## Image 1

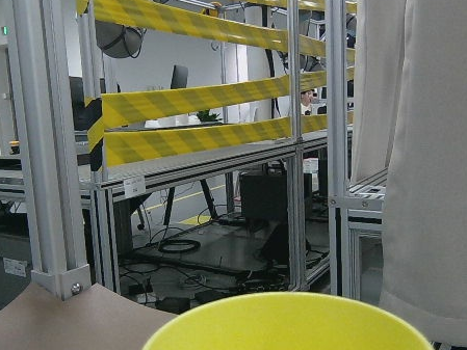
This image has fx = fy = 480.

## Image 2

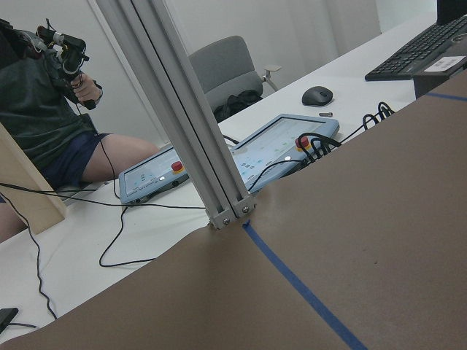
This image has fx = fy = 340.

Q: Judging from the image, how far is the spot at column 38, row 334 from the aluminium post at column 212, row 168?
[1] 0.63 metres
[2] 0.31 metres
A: 2
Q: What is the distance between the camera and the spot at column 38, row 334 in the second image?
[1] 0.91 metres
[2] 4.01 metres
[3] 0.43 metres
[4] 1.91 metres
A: 3
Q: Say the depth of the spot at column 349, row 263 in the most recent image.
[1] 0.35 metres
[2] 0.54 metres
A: 1
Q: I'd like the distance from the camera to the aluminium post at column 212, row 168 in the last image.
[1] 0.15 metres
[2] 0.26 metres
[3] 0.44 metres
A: 3
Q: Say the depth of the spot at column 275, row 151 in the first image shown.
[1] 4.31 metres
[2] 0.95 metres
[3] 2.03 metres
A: 3
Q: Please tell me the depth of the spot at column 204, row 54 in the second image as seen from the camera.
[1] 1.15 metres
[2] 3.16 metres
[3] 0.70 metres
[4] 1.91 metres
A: 4
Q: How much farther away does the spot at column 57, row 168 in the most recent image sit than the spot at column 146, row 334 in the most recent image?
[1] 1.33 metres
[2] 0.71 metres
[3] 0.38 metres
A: 2
